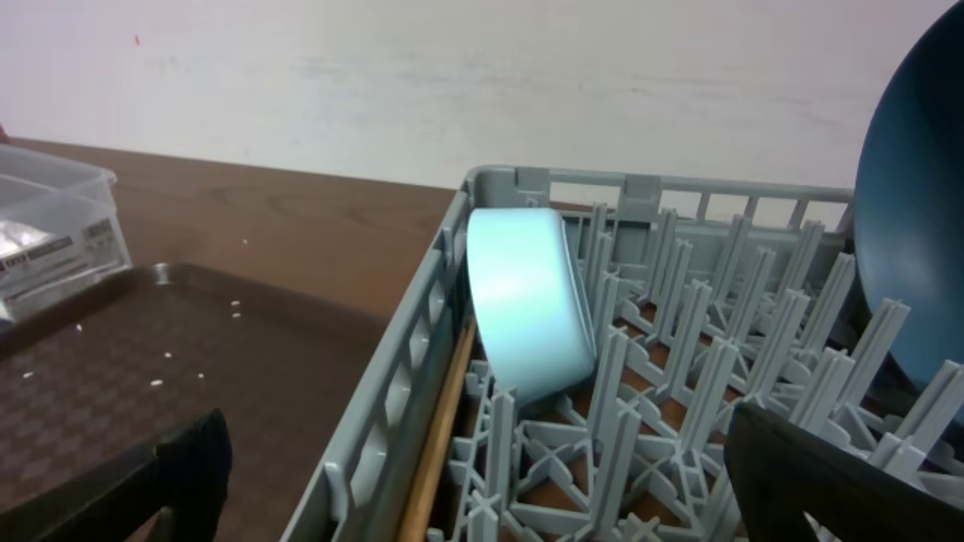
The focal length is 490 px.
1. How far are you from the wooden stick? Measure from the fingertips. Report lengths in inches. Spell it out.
Seven inches
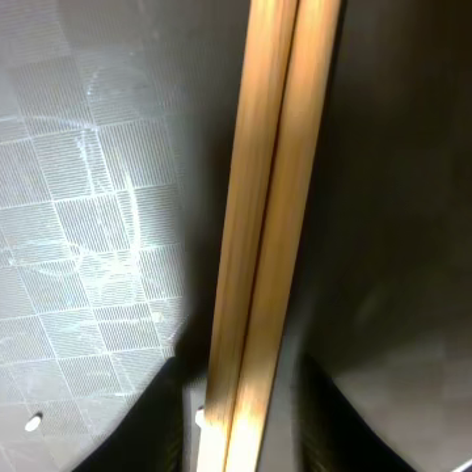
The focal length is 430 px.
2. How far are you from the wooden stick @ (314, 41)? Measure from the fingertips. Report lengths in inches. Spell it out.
Three inches
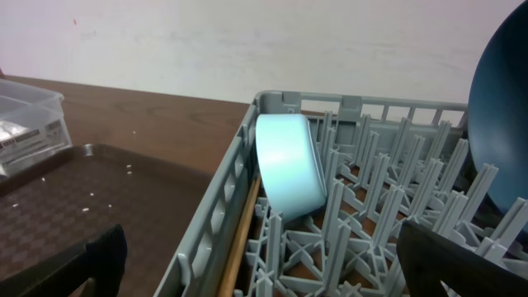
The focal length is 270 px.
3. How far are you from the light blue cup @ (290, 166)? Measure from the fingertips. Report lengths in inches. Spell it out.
Six inches
